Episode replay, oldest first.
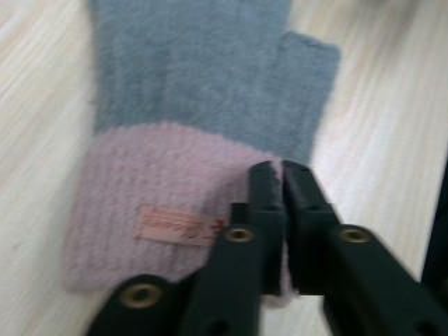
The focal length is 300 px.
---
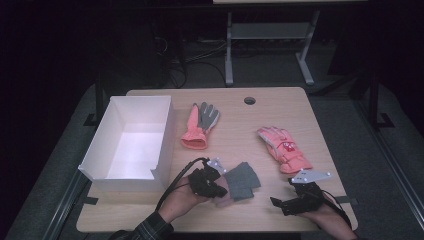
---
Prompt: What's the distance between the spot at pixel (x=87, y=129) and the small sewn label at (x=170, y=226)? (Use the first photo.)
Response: 0.059 m.

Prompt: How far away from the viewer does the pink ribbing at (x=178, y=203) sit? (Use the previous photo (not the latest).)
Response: 0.115 m.

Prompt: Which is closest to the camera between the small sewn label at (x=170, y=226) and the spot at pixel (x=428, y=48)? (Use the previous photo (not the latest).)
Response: The small sewn label at (x=170, y=226).

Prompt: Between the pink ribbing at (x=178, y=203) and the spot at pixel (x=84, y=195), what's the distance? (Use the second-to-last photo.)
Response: 0.033 m.

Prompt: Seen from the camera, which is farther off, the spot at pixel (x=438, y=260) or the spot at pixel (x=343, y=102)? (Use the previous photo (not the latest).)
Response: The spot at pixel (x=438, y=260).

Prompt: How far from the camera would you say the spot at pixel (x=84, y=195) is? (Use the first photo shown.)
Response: 0.114 m.

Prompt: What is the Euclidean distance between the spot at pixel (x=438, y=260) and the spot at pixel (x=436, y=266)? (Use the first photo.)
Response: 0.006 m.

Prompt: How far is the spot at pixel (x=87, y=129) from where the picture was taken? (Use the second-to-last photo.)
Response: 0.135 m.

